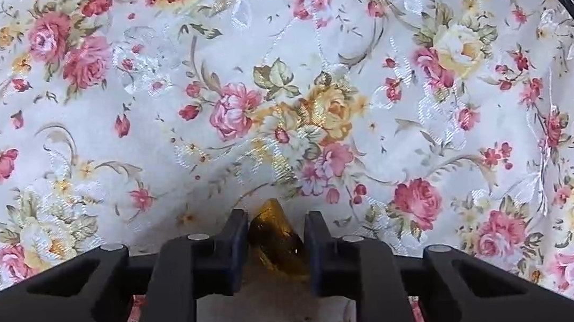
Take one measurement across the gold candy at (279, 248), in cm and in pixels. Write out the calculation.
Physical size ~ 3.2 cm
Edges: (258, 213), (298, 279)
Size in pixels = sqrt((298 - 258)**2 + (279 - 213)**2) = 77 px
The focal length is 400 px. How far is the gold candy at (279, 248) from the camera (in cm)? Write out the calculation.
Distance = focal length * physical size / size in pixels = 400 * 3.2 / 77 = 16.6 cm
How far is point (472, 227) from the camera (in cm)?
17.9
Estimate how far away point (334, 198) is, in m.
0.172
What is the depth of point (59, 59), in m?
0.170
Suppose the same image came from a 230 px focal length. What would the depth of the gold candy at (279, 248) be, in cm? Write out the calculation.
Distance = focal length * physical size / size in pixels = 230 * 3.2 / 77 = 9.6 cm
